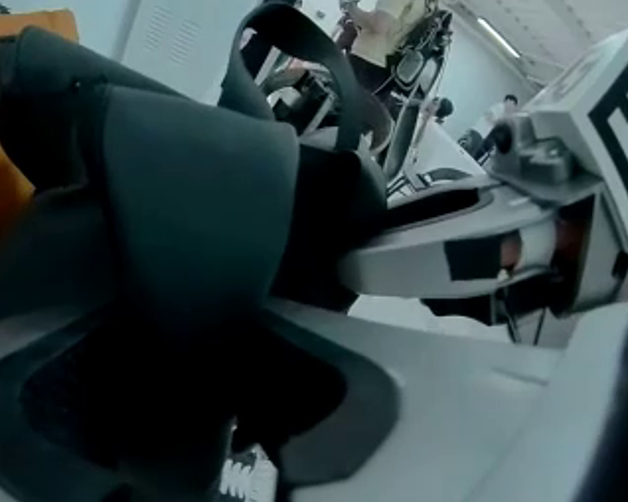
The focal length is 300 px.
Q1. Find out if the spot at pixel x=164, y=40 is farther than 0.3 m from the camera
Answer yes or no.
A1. Yes

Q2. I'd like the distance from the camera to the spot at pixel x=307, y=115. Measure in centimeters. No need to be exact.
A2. ~101 cm

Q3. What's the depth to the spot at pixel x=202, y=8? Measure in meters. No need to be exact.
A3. ~0.53 m

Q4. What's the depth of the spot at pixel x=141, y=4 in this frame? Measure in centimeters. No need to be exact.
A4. ~49 cm

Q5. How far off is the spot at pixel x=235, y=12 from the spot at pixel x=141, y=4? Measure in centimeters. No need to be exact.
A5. ~26 cm

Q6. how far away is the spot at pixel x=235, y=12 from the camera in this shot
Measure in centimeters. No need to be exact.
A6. ~56 cm

